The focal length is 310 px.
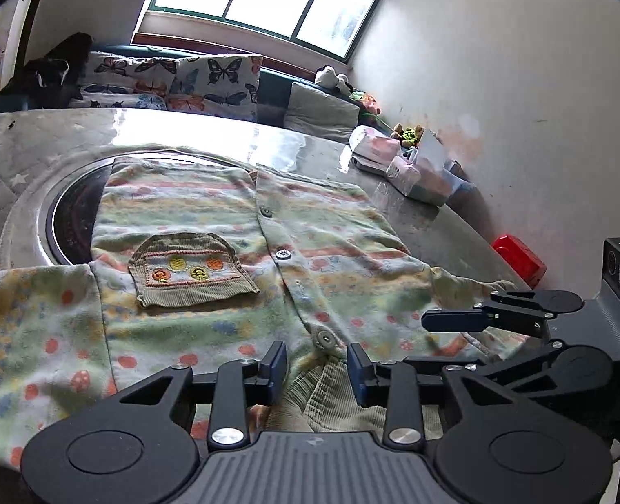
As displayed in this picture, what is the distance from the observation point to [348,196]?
1.375 ft

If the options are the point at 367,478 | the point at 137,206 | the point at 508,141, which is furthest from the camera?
the point at 508,141

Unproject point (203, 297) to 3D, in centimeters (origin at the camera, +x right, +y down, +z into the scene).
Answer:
(-6.8, 2.9, 18.5)

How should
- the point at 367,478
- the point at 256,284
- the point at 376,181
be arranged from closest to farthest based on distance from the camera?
the point at 367,478
the point at 256,284
the point at 376,181

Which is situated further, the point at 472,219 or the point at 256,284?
the point at 472,219

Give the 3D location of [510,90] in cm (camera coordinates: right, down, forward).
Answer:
(131.5, -111.4, 147.7)

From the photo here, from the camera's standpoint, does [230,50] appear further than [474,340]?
Yes

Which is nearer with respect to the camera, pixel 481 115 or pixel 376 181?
pixel 376 181

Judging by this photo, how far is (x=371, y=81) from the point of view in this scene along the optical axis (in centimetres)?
254.7

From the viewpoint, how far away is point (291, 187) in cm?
37.4

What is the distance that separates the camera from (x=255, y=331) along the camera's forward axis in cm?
17.8

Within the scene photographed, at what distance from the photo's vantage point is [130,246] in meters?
0.197

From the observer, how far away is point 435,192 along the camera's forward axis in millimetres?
575

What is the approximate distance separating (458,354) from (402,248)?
146mm

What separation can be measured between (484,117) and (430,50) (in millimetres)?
837

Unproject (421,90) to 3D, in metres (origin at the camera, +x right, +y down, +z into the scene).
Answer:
(0.884, -1.332, 2.096)

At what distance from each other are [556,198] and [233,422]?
1.941 m

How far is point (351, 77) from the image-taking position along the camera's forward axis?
2.763m

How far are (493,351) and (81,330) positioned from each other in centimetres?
34.3

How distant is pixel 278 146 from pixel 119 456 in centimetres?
52.0

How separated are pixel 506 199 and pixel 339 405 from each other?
6.349ft

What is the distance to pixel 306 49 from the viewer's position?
2.447 metres

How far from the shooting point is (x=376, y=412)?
0.153 metres
